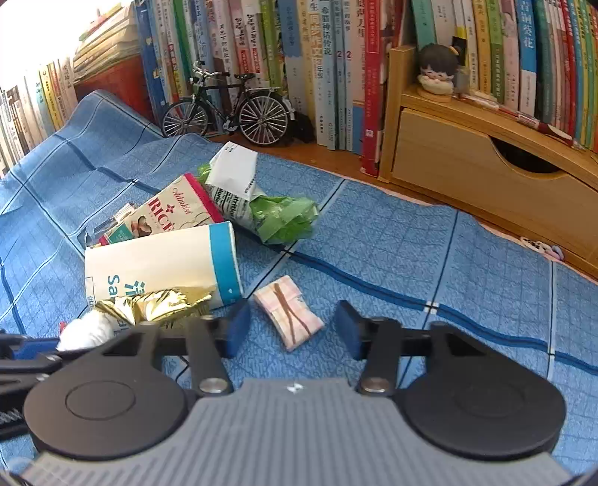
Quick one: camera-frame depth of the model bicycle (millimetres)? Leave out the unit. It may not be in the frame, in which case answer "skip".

323

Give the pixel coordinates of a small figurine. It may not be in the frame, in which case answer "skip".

x=435, y=71

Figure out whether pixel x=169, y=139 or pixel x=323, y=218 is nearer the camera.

pixel x=323, y=218

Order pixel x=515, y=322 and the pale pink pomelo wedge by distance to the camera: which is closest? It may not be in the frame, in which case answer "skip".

skip

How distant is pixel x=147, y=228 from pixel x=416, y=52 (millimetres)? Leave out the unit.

259

